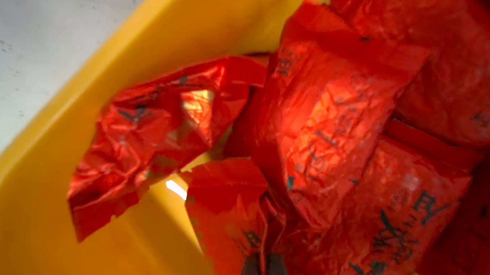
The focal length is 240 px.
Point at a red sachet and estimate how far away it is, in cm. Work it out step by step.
Position in the image: (166, 118)
Edge pixels: (123, 90), (181, 167)
Size in pixels = √((181 - 123)² + (167 - 90)²) = 96 px
True size ≈ 3.2 cm
Depth = focal length · true size / size in pixels = 240 · 3.2 / 96 = 8.0 cm
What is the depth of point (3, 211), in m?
0.077
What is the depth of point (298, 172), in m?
0.091
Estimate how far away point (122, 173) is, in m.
0.082
